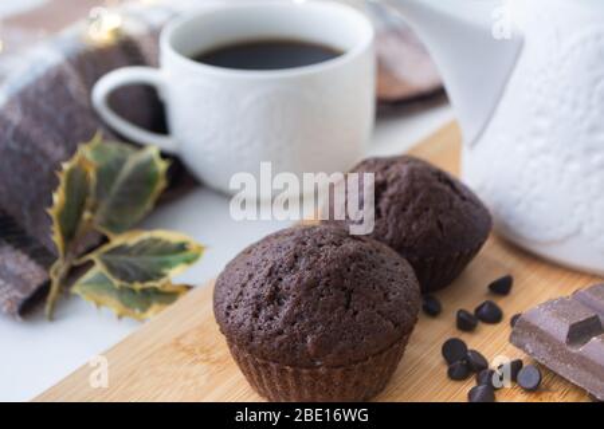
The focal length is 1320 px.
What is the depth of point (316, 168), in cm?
57.6
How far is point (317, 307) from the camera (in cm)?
44.6
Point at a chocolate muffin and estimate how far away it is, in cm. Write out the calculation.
Pixel: (316, 314)
Edges: (214, 309), (415, 317)
Size in pixels = √((415 − 214)² + (317 − 309)²) = 201 px
Actual size ≈ 6.9 cm
Distance = focal length × actual size ÷ size in pixels = 1320 × 6.9 ÷ 201 = 45.3 cm
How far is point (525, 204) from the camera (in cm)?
51.5
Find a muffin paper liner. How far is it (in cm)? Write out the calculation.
Pixel: (320, 377)
Edges: (247, 380), (393, 372)
Size in pixels = √((393 − 247)² + (380 − 372)²) = 146 px
Actual size ≈ 5.0 cm
Distance = focal length × actual size ÷ size in pixels = 1320 × 5.0 ÷ 146 = 45.2 cm
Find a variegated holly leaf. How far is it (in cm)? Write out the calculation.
Pixel: (146, 256)
Edges: (90, 259), (203, 251)
Size in pixels = √((203 − 90)² + (259 − 251)²) = 113 px
Actual size ≈ 4.5 cm
Distance = focal length × actual size ÷ size in pixels = 1320 × 4.5 ÷ 113 = 52.6 cm
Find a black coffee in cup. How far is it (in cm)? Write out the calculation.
Pixel: (267, 54)
Edges: (192, 56), (342, 52)
Size in pixels = √((342 − 192)² + (56 − 52)²) = 150 px
Actual size ≈ 6.7 cm
Distance = focal length × actual size ÷ size in pixels = 1320 × 6.7 ÷ 150 = 59.0 cm
